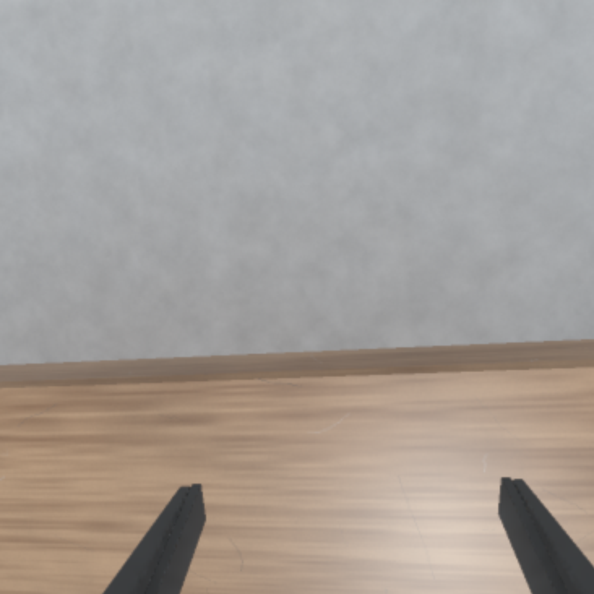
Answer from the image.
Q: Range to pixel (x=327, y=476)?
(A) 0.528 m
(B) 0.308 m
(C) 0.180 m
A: C
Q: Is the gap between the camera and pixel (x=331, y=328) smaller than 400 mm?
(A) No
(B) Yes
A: A
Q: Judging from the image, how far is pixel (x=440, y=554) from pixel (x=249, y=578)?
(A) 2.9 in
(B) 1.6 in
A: A
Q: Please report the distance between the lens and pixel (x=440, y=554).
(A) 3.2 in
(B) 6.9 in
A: B
